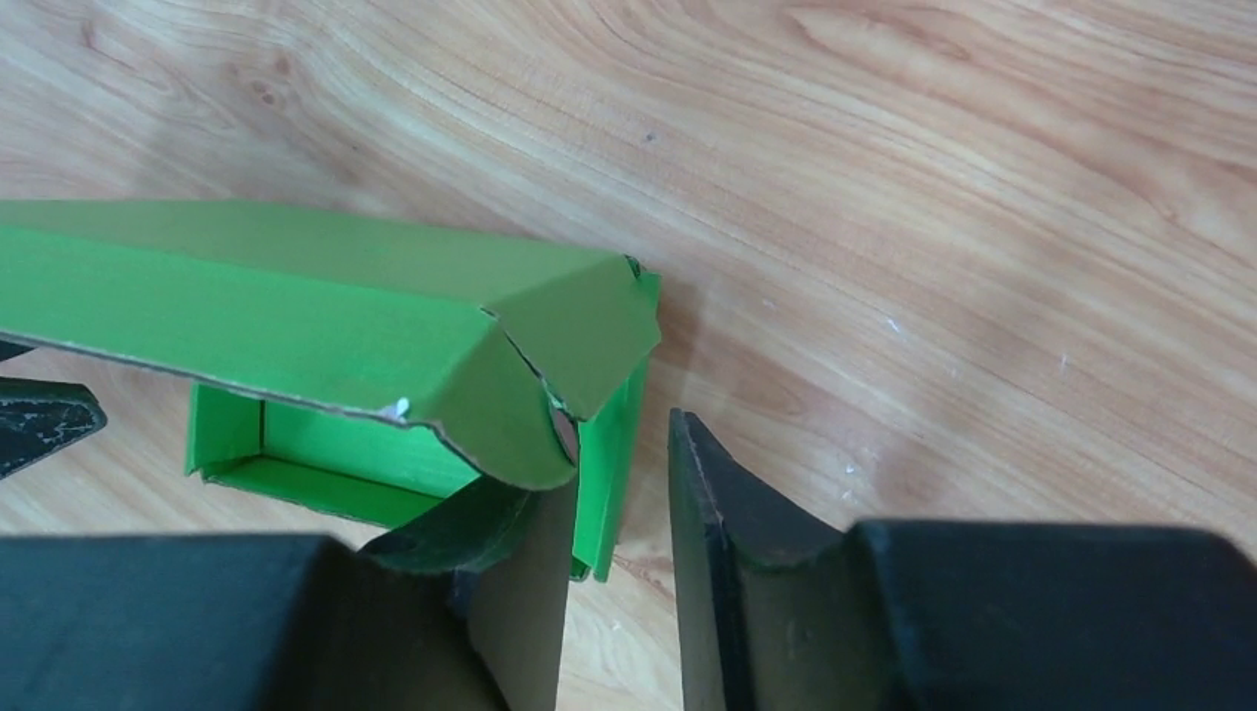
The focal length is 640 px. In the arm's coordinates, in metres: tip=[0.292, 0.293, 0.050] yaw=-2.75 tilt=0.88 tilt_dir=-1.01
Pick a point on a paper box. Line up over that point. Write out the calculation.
Paper box: pixel (412, 356)
Spot straight below the gripper: (620, 416)
Offset right in the image ≈ -0.003 m
Offset up in the image ≈ 0.019 m
Image right, in the arm's axes = (cos(yaw), sin(yaw)) = (cos(-2.75), sin(-2.75)) = (-0.924, -0.382)
Image up, in the arm's axes = (-sin(yaw), cos(yaw)) = (0.382, -0.924)
Move = offset right × image right + offset up × image up = -0.003 × (-0.924, -0.382) + 0.019 × (0.382, -0.924) = (0.010, -0.016) m
Goal = tip + move = (0.292, 0.293) + (0.010, -0.016) = (0.302, 0.277) m
Length of the move = √(0.010² + (-0.016)²) = 0.019 m
Lined up already (within 0.02 m)? 0.019 < 0.02, so yes
